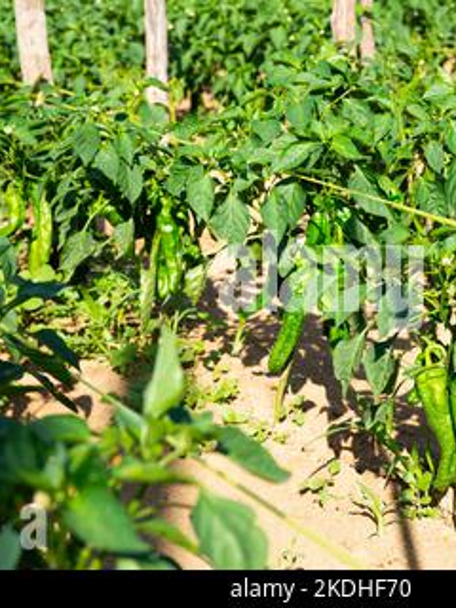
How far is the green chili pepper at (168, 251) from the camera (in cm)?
325.0
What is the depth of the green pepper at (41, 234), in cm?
356.8
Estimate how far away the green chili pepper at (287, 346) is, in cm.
313.3
